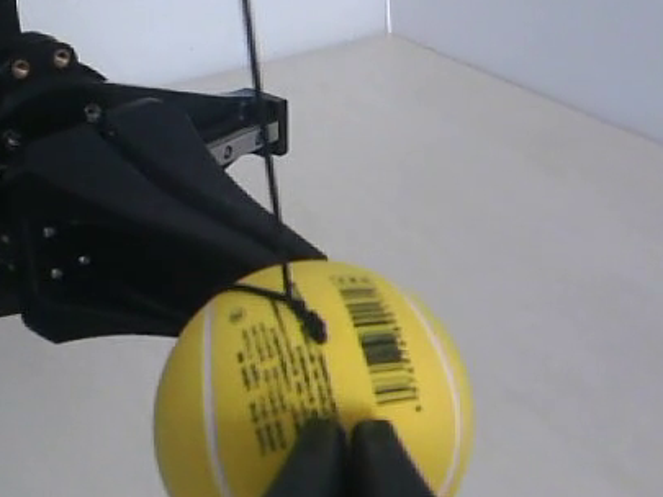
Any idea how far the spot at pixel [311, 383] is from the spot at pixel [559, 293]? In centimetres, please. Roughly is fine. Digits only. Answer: 41
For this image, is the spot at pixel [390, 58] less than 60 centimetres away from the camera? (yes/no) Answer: no
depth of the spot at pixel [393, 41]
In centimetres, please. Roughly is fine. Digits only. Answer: 99
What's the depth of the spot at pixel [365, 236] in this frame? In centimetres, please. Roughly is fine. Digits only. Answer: 58
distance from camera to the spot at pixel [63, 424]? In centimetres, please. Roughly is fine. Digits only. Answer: 43
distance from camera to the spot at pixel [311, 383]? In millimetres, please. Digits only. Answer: 117
